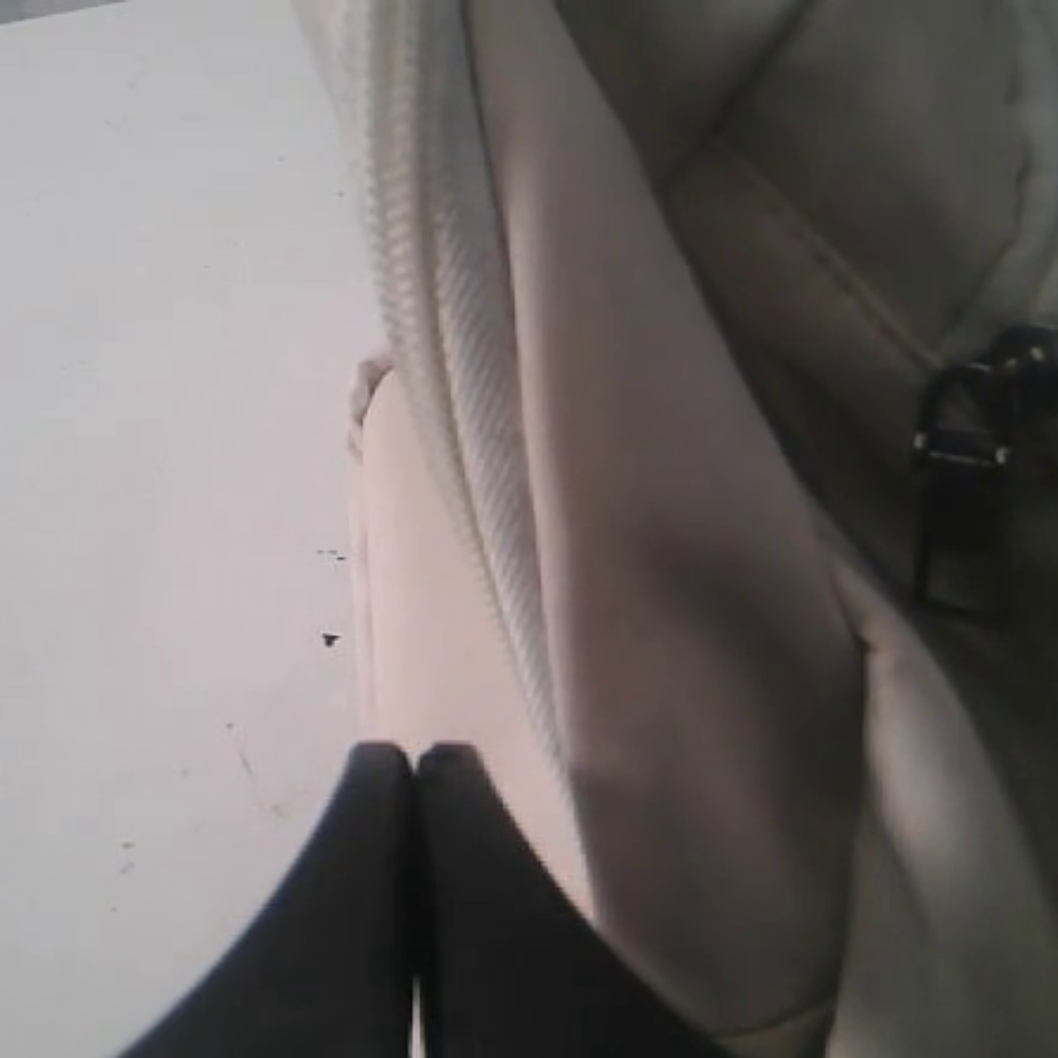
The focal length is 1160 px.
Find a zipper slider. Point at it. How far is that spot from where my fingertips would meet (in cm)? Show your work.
Where the fingertips would meet: pixel (414, 827), depth ≈ 12.0 cm
Zipper slider: pixel (978, 409), depth ≈ 12.2 cm
Forward = object depth - fingertip depth = 12.2 - 12.0 = 0.2 cm
Right of the fingertips ≈ 5.9 cm
Down from the fingertips ≈ -4.3 cm
Distance = sqrt(forward^2 + right^2 + down^2) = sqrt(0.2^2 + 5.9^2 + (-4.3)^2) = 7.3 cm
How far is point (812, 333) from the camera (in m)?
0.130
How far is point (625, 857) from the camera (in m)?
0.116
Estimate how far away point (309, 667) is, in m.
0.299
